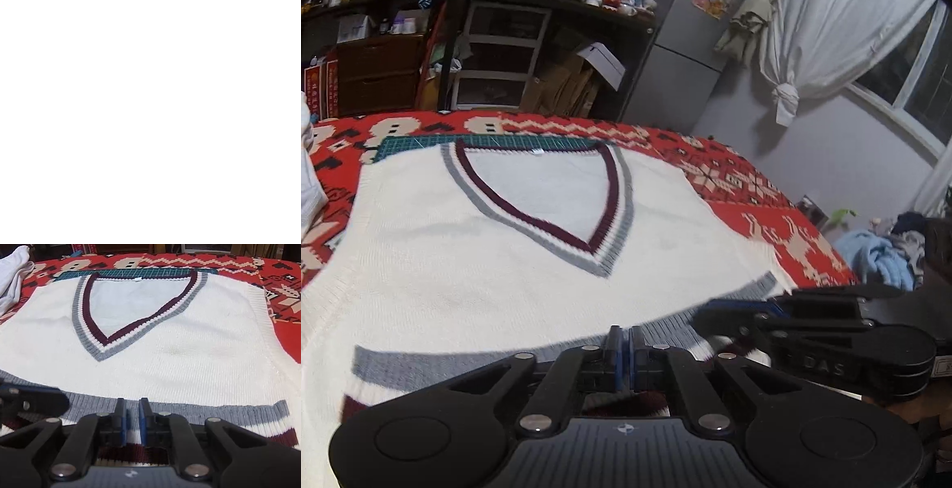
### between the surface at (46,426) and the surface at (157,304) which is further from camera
the surface at (157,304)

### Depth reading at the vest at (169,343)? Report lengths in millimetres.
~222 mm

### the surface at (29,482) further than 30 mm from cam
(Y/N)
Y

